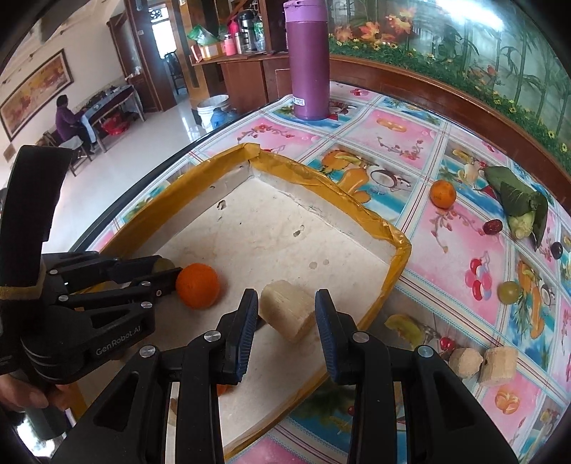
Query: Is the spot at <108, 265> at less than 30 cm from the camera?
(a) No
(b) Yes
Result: (b)
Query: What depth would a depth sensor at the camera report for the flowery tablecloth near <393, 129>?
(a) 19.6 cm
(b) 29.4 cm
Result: (b)
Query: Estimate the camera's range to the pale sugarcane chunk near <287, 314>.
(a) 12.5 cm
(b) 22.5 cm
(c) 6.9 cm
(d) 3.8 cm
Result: (a)
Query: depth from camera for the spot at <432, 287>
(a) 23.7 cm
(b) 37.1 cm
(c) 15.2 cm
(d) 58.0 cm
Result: (c)
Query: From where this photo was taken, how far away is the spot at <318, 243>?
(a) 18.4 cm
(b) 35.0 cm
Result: (a)
